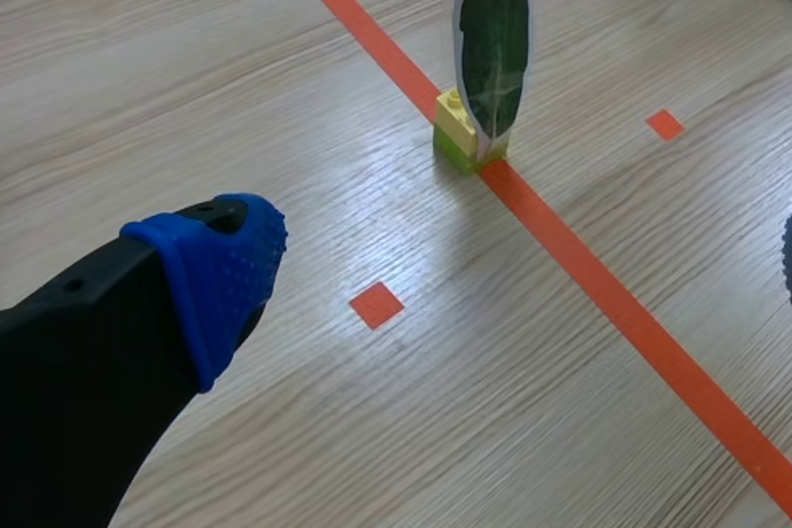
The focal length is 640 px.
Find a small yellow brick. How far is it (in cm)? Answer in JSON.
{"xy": [453, 118], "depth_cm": 34.2}
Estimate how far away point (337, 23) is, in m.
0.425
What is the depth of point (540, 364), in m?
0.308
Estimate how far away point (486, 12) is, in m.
0.284
